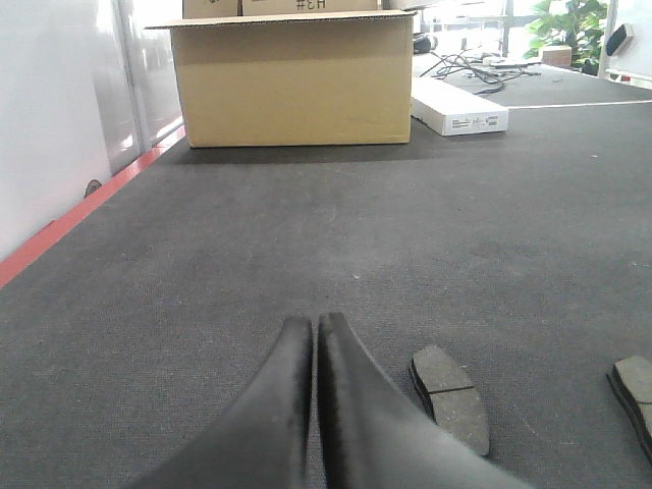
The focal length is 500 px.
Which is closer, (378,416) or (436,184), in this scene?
(378,416)

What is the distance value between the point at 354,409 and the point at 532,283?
18.02 inches

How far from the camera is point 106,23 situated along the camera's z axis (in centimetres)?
100.9

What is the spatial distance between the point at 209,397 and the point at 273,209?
14.82 inches

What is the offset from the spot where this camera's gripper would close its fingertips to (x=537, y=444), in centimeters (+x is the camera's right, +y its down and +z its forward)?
(13.6, 10.7, 19.2)

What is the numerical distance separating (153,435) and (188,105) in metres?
0.801

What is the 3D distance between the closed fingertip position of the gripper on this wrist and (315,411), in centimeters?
18.5

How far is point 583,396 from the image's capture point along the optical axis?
34.7 cm

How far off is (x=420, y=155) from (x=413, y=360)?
24.58 inches

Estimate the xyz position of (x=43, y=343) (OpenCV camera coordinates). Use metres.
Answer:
(-0.234, 0.104, 0.435)

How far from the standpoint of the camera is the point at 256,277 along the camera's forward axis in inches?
20.65

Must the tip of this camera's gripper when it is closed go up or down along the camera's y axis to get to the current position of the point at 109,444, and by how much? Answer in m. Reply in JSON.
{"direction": "down", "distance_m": 0.114}

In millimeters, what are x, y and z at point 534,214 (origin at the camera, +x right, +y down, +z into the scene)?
(280, -11, 646)

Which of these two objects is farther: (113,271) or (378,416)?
(113,271)

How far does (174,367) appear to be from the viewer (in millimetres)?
396

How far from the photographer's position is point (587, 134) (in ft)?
3.340

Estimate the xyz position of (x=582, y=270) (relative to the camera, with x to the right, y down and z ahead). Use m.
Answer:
(0.266, 0.047, 0.506)

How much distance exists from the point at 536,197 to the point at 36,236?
70.1 centimetres

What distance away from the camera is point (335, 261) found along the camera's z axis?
1.809 feet

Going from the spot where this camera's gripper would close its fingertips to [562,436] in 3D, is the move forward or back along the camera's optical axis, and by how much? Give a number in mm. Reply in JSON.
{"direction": "forward", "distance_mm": 196}

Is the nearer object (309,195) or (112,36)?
(309,195)

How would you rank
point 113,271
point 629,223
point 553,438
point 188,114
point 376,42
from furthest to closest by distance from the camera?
point 188,114 > point 376,42 > point 629,223 > point 113,271 > point 553,438

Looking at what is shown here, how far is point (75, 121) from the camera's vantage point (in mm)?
875

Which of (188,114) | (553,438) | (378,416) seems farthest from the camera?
(188,114)

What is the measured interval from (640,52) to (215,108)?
137.4 cm

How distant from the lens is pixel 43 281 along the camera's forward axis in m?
0.542

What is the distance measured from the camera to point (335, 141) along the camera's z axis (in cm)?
102.7
